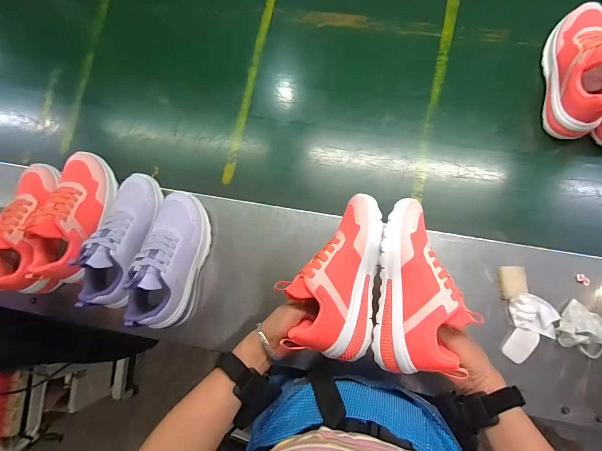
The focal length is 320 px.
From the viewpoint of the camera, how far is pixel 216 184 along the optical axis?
1.990 feet

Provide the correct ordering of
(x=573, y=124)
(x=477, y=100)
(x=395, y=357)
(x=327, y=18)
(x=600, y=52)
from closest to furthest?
1. (x=395, y=357)
2. (x=600, y=52)
3. (x=573, y=124)
4. (x=477, y=100)
5. (x=327, y=18)

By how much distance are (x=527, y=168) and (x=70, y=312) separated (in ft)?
3.36

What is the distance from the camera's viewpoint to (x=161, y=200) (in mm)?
563

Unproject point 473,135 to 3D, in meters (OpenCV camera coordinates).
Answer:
(0.313, -0.160, 0.554)

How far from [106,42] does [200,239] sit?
1.631 feet

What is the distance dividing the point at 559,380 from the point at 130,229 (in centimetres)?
71.7

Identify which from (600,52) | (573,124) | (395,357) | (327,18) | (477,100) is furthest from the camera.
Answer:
(327,18)

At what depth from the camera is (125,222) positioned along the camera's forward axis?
52.1 cm

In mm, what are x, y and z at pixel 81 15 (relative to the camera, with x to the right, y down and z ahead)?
(-648, -619, 1027)

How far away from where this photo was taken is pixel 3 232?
51.5 centimetres

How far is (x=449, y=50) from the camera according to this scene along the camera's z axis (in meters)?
0.58

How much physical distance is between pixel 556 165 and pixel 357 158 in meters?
0.35

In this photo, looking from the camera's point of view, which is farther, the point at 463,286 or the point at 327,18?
the point at 327,18

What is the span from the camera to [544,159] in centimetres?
52.8

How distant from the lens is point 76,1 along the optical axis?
101.3 cm

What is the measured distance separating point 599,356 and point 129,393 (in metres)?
1.41

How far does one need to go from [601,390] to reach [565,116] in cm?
43.7

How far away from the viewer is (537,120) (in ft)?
1.75

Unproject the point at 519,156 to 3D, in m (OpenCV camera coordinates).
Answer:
(0.389, -0.122, 0.537)

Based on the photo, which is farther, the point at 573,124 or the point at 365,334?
the point at 573,124

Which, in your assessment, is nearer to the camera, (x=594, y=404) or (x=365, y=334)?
(x=365, y=334)

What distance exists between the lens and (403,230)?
0.40 m
